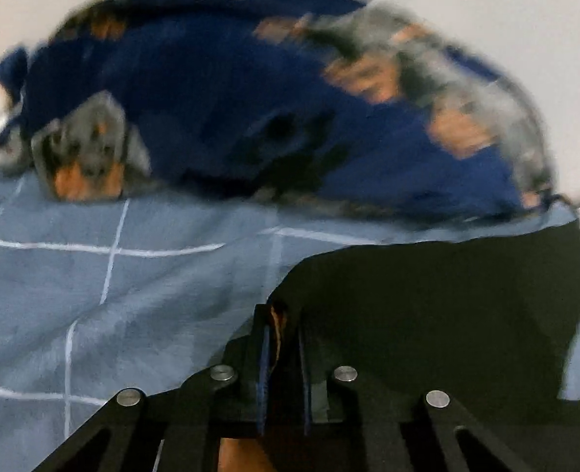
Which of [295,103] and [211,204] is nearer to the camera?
[295,103]

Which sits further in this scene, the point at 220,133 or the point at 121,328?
the point at 220,133

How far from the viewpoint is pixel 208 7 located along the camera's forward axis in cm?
19.9

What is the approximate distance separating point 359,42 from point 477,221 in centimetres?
24.9

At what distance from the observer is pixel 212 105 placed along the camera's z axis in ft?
0.594

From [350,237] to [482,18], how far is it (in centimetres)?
38.1

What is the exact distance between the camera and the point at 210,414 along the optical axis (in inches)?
2.48

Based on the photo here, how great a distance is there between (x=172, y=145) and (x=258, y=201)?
0.082 meters

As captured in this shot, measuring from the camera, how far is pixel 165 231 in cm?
20.5

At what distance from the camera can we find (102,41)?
0.201 metres

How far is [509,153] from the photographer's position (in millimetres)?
253

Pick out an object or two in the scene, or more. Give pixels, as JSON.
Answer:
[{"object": "pants", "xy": [451, 296]}]

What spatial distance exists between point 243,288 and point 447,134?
212 millimetres

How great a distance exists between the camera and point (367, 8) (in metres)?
0.252

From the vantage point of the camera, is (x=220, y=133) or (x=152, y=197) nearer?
(x=220, y=133)

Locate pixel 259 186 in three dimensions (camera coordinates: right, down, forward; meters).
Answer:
(-0.024, -0.038, 0.230)

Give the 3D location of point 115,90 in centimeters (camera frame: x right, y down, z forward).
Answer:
(-12.4, -10.4, 17.2)

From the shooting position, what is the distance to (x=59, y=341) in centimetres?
13.3
